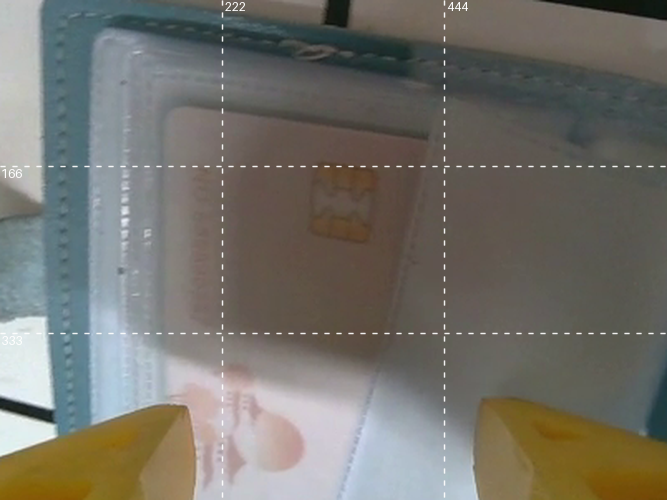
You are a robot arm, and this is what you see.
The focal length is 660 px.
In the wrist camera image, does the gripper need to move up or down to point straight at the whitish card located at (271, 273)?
Camera frame says up.
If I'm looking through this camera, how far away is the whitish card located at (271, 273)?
10.2 cm or so.
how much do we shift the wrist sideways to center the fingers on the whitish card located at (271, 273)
Roughly 1.0 cm to the left for the whitish card located at (271, 273).
